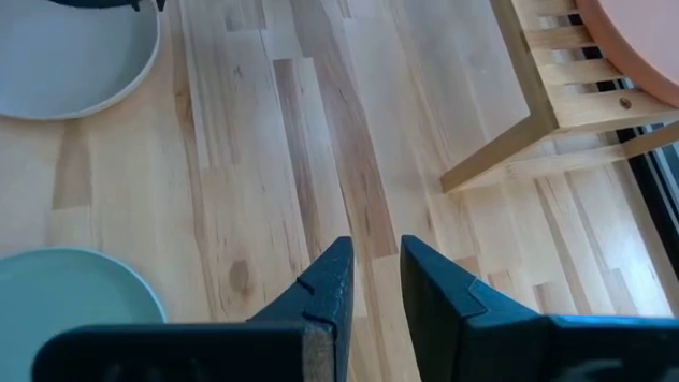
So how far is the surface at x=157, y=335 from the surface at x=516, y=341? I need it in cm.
My estimate is 4.5 cm.
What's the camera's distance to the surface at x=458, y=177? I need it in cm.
About 34.2 cm.
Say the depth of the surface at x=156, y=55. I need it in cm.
About 36.0 cm from the camera.
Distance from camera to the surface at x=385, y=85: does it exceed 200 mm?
Yep
